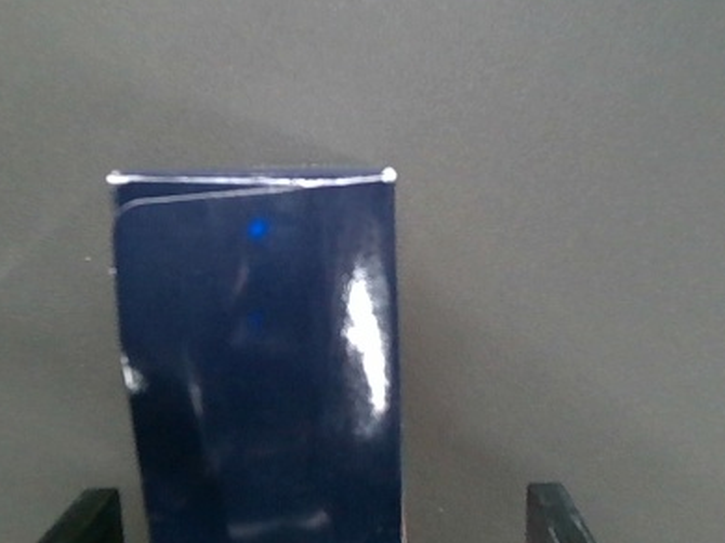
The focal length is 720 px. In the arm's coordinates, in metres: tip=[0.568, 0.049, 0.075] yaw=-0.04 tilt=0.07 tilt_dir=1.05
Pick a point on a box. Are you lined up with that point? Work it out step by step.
Box: at (259, 361)
Where the gripper would land: (317, 487)
Gap right in the picture ≈ -0.008 m
Gap up in the picture ≈ 0.040 m
Picture right, in the arm's axes = (cos(yaw), sin(yaw)) = (cos(-0.04), sin(-0.04)) = (0.999, -0.040)
Picture up, in the arm's axes = (-sin(yaw), cos(yaw)) = (0.040, 0.999)
Move = gap right · picture right + gap up · picture up = -0.008 · (0.999, -0.040) + 0.040 · (0.040, 0.999) = (-0.006, 0.040) m
Target = tip + move = (0.568, 0.049) + (-0.006, 0.040) = (0.562, 0.089) m
Length of the move = √((-0.006)² + 0.040²) = 0.040 m
Lined up (within 0.02 m)? 0.040 ≥ 0.02, so no
